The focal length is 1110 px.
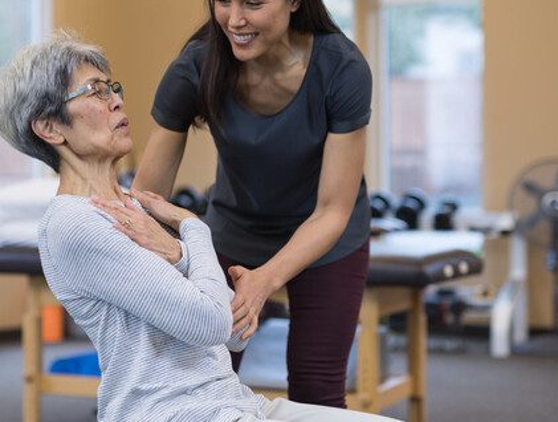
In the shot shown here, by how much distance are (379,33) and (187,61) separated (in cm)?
439

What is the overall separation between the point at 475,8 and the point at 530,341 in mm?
1812

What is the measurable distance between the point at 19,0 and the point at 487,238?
2.73m

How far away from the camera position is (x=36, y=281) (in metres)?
3.46

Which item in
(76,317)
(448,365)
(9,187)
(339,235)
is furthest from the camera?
(448,365)

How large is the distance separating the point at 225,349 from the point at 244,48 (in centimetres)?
50

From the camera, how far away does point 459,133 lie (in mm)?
6105

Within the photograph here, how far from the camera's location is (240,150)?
6.34ft

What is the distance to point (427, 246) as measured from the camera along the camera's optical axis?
3368 millimetres

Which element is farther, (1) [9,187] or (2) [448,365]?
(2) [448,365]

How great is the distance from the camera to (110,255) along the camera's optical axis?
57.4 inches

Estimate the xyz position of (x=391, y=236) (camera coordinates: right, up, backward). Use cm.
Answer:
(38, -9, -374)

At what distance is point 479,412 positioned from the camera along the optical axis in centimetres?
396

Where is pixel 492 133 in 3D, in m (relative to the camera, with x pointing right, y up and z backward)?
(1.09, 0.40, -5.71)

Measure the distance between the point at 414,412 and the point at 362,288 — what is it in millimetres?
1529

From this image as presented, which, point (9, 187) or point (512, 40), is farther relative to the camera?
point (512, 40)

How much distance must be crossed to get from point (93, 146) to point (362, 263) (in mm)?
619

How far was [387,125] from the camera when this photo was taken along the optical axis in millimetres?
6292

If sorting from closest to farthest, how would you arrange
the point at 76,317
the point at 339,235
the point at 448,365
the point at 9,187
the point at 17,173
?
the point at 76,317 → the point at 339,235 → the point at 9,187 → the point at 448,365 → the point at 17,173

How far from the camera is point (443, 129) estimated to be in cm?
615

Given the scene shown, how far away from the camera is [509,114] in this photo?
568 centimetres

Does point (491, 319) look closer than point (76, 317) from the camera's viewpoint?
No

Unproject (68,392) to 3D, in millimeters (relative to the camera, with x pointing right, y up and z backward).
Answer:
(-661, -568, -3478)
